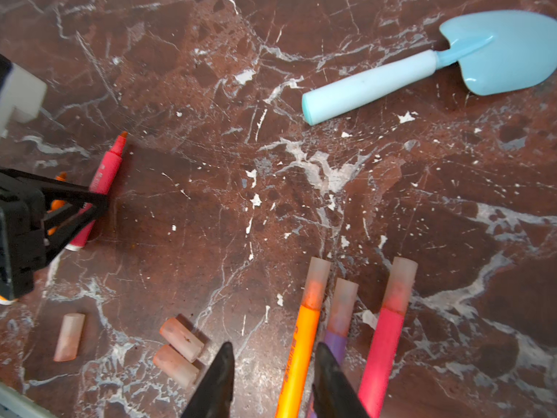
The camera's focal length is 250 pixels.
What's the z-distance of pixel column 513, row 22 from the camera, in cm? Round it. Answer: The depth is 20cm.
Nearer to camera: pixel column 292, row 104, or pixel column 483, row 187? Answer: The closer one is pixel column 483, row 187.
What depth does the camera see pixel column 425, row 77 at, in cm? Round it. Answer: 22cm.
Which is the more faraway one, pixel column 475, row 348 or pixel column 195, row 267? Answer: Pixel column 195, row 267 is more distant.
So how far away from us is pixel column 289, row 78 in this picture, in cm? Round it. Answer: I'd estimate 24cm.
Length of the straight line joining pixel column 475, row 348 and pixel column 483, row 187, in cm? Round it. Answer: It comes to 11cm.
